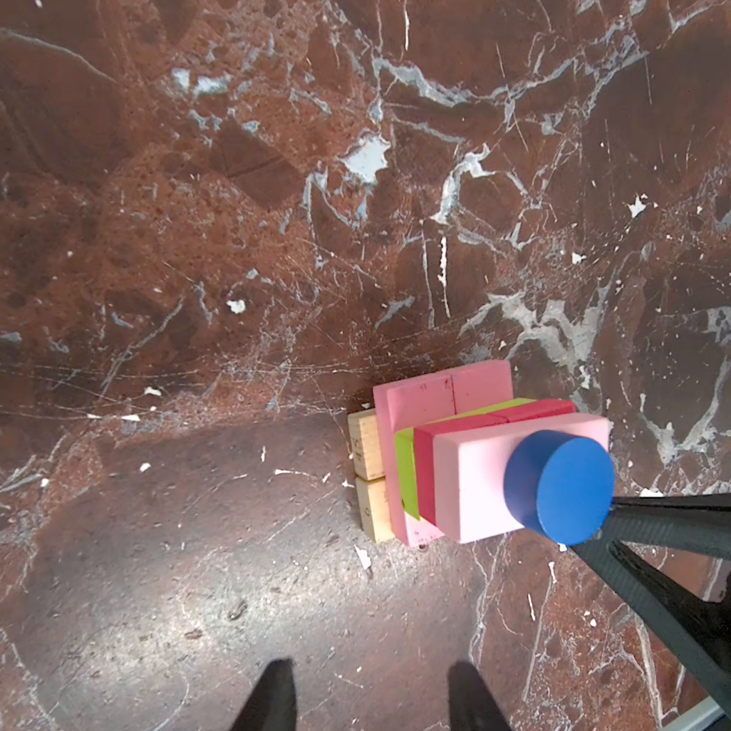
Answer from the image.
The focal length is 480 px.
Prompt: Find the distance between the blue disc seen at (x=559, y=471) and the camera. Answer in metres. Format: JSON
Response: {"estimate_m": 0.137}

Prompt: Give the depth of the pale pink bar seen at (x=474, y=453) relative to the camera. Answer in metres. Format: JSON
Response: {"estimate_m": 0.143}

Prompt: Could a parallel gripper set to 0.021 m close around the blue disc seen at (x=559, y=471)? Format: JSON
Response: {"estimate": false}

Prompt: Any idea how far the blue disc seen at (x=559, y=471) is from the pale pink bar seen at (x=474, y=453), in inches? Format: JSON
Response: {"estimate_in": 1.0}

